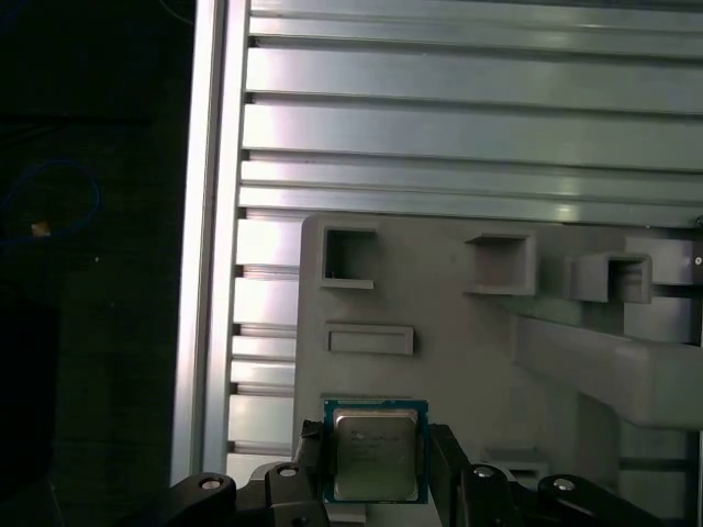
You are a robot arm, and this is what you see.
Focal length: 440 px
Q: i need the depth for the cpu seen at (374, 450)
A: 0.151 meters.
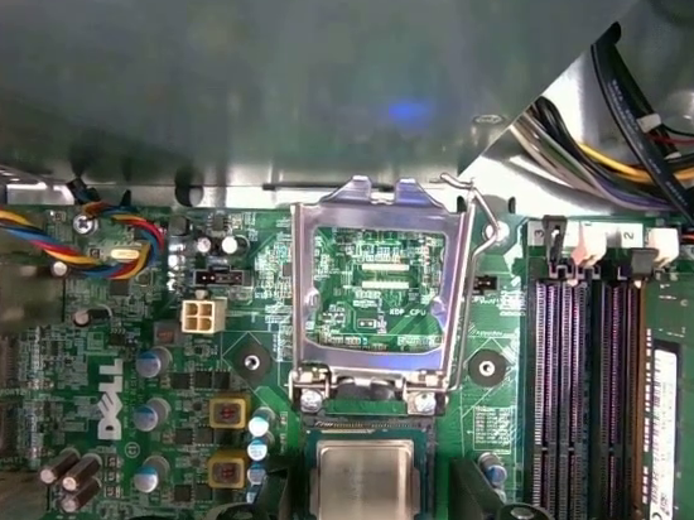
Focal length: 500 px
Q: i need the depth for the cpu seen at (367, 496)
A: 0.154 meters.
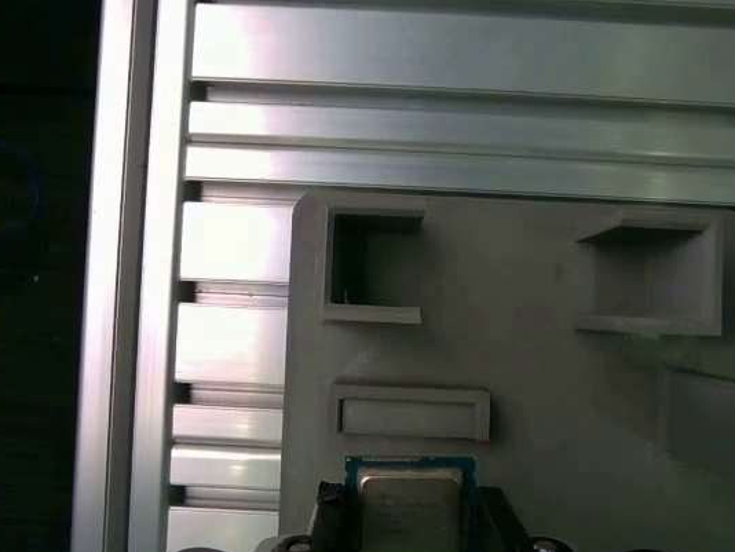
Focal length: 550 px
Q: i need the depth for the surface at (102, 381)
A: 0.214 meters.
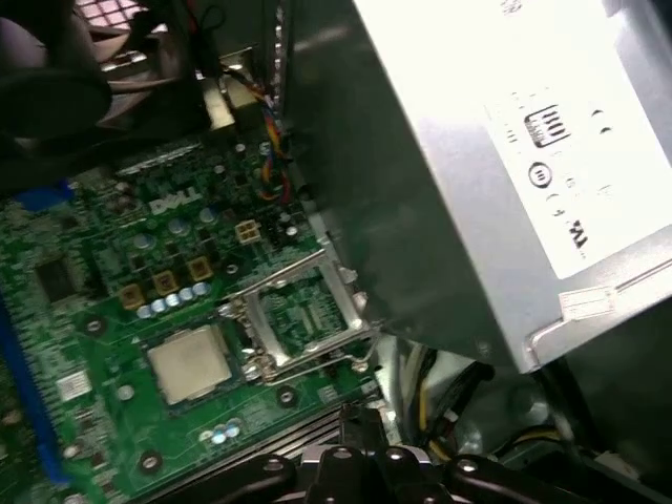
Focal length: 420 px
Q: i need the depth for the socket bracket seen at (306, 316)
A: 0.229 meters.
